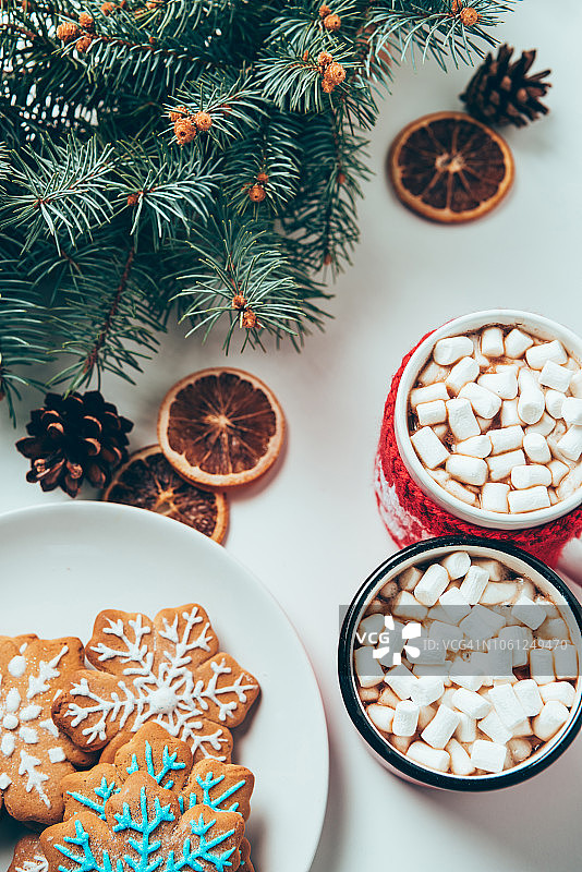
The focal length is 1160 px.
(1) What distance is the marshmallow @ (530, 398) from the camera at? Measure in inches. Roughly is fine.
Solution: 17 inches
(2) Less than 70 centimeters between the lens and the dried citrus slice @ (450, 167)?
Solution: yes
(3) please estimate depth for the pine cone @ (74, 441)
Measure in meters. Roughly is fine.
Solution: 0.47 meters
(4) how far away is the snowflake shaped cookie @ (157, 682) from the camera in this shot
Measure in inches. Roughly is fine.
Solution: 18 inches
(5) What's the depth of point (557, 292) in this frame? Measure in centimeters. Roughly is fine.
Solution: 51 centimeters
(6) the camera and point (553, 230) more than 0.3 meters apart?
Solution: yes
